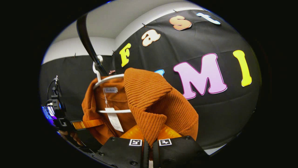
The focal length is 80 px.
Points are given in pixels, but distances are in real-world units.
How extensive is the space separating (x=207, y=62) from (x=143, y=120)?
516 mm

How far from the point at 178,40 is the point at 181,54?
0.466 feet

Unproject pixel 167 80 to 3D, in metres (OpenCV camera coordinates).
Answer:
(0.141, -0.045, 0.553)

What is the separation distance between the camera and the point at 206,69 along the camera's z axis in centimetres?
36.5

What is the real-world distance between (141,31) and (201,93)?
3.206 feet

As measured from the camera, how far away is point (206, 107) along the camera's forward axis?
37.1cm

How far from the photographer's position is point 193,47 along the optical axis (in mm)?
390

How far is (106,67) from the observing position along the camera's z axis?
3.270ft

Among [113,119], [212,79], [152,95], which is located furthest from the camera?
[212,79]

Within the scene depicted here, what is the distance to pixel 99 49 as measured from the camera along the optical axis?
1432mm

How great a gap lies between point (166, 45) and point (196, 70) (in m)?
0.332

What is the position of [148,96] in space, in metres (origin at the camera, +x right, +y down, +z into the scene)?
(-0.001, 0.016, 0.093)

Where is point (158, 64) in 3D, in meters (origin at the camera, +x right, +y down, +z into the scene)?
(0.075, -0.197, 0.586)

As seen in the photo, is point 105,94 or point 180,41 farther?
point 180,41

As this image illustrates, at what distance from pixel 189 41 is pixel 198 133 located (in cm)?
82.5

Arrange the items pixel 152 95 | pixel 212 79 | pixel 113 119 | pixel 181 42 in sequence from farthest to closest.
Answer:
pixel 181 42
pixel 212 79
pixel 113 119
pixel 152 95

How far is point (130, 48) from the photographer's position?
794 millimetres

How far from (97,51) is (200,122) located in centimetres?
241.7

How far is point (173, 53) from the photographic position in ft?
1.637

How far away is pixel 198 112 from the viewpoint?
1.341ft

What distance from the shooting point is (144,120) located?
85 millimetres

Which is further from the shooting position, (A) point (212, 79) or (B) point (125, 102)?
(A) point (212, 79)

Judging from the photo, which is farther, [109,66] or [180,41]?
[109,66]
